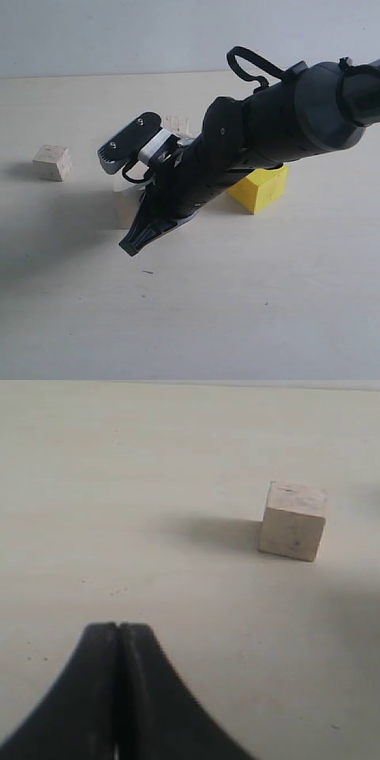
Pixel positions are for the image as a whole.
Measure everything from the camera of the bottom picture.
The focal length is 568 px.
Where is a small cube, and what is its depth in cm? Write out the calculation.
Pixel: (295, 520)
Endpoints: (286, 556), (301, 486)
Apparent size = sqrt((301 - 286)^2 + (556 - 486)^2) = 72 px
Real size: about 5.2 cm
Distance = focal length * real size / apparent size = 568 * 5.2 / 72 = 41.0 cm
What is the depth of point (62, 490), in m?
0.478
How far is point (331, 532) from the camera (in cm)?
43.9
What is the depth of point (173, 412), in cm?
60.2
